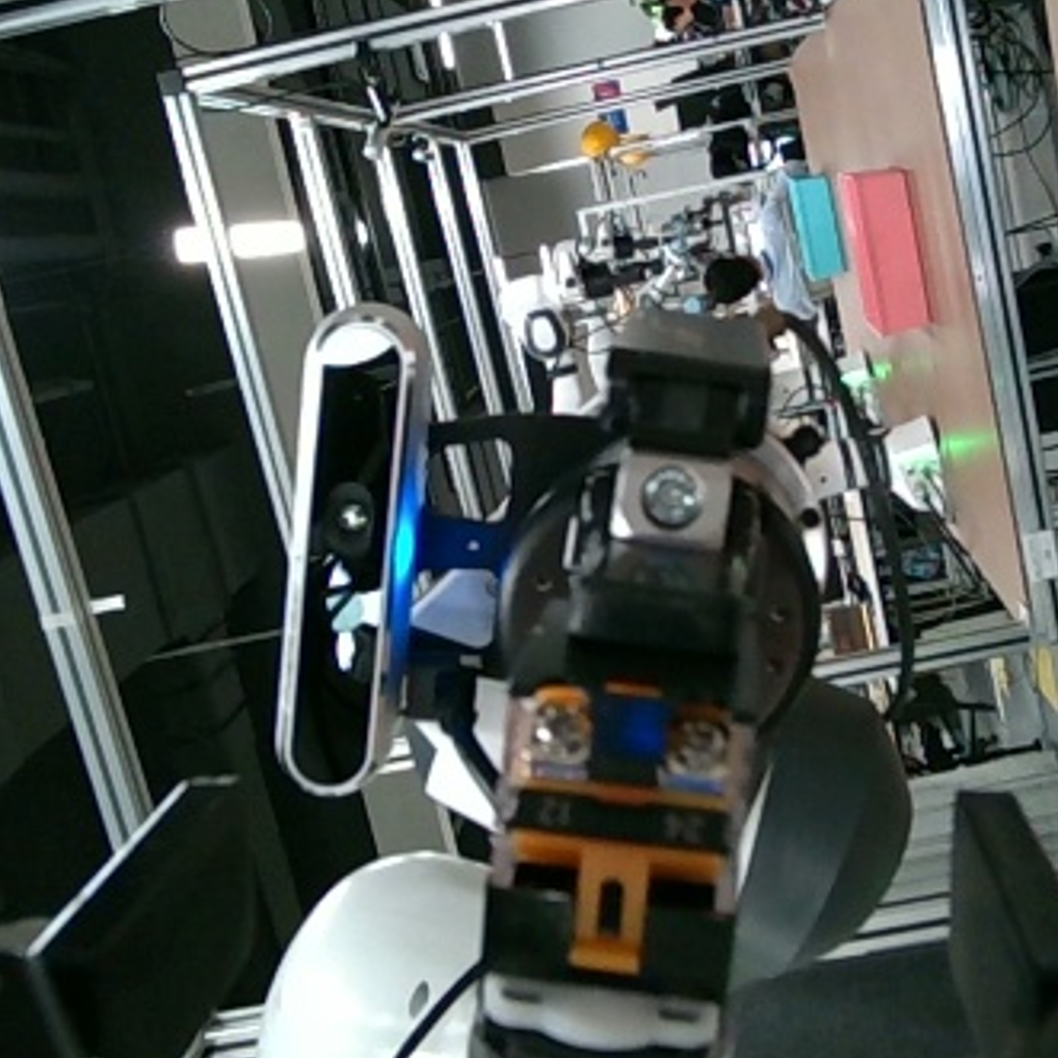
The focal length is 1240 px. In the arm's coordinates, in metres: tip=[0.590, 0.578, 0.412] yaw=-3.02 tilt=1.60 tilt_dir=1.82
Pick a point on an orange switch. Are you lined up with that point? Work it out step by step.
Orange switch: at (634, 864)
Where the gripper would land if lowered vertically: right of the image
Error right in the image ≈ 0.053 m (as if seen from straight overhead; perspective puts the point's pixel left of the landing spot)
Error up in the image ≈ -0.065 m
Image right, in the arm's axes = (cos(yaw), sin(yaw)) = (cos(-3.02), sin(-3.02)) = (-0.993, -0.121)
Image up, in the arm's axes = (-sin(yaw), cos(yaw)) = (0.121, -0.993)
Move = error right × image right + error up × image up = 0.053 × (-0.993, -0.121) + (-0.065) × (0.121, -0.993) = (-0.060, 0.058) m
New position = tip + move = (0.590, 0.578) + (-0.060, 0.058) = (0.530, 0.636) m
Distance to move = √((-0.060)² + 0.058²) = 0.083 m
Lined up (within 0.02 m)? 0.083 ≥ 0.02, so no
